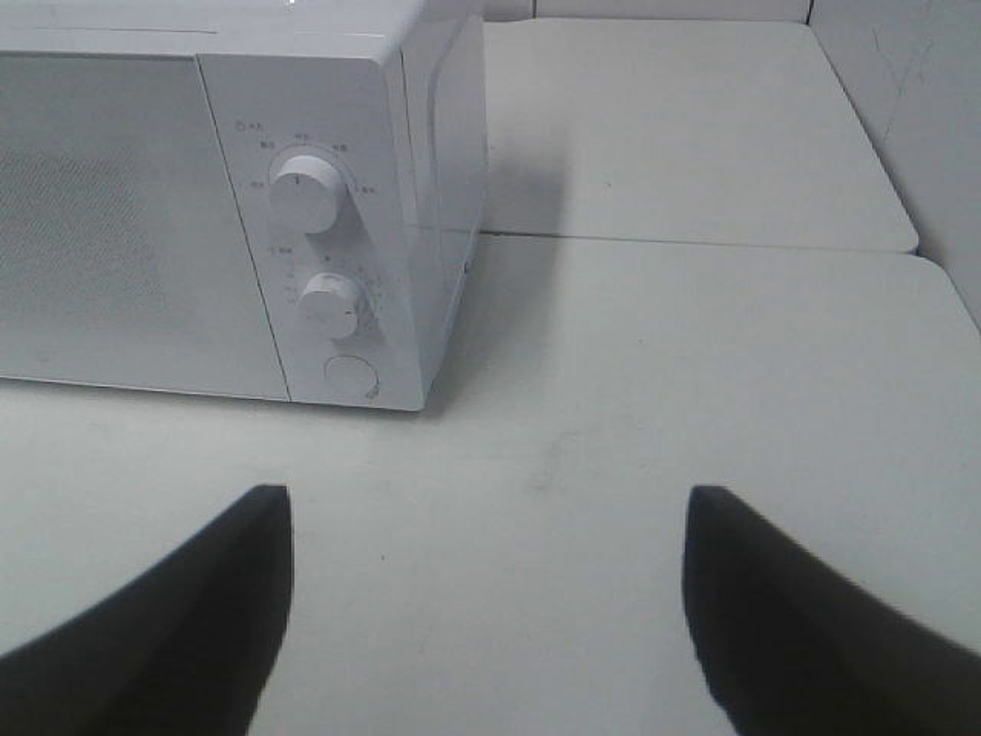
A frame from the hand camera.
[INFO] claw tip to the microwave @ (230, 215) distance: 35 cm
